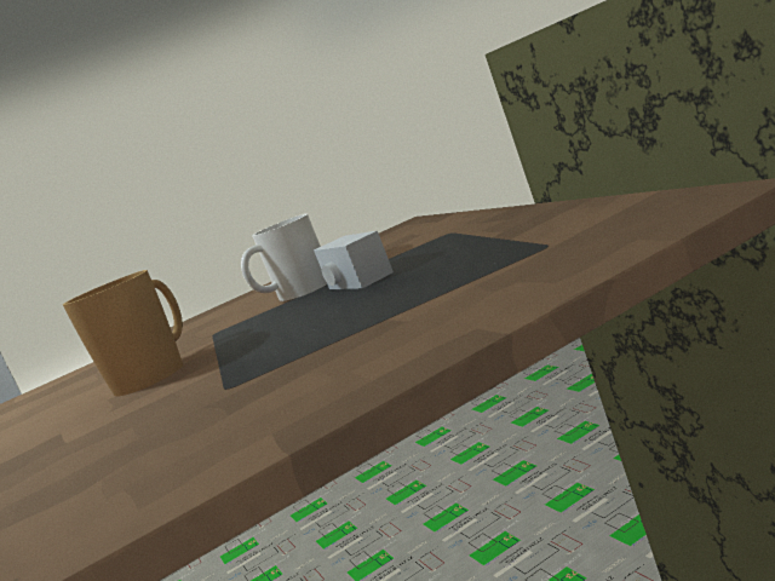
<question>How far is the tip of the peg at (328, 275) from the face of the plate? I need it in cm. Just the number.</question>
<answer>1</answer>
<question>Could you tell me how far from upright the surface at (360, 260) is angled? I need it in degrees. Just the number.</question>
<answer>0</answer>
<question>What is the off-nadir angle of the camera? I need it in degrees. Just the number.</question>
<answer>78</answer>
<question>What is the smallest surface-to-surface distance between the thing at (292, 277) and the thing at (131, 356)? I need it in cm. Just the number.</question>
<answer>10</answer>
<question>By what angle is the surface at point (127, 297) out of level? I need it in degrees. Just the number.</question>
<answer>89</answer>
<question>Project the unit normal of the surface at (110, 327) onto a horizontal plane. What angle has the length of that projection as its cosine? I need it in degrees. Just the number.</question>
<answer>3</answer>
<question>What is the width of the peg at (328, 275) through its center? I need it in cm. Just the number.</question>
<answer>3</answer>
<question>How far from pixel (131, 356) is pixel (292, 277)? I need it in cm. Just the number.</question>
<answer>25</answer>
